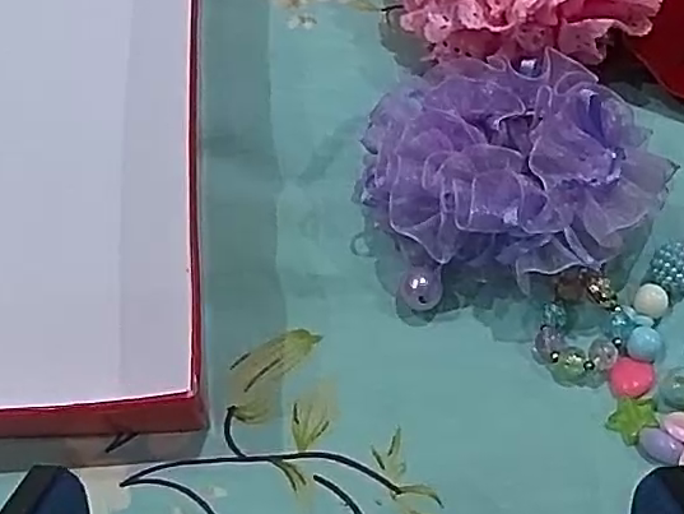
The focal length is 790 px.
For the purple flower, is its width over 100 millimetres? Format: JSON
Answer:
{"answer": false}
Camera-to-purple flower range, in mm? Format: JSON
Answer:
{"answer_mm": 198}
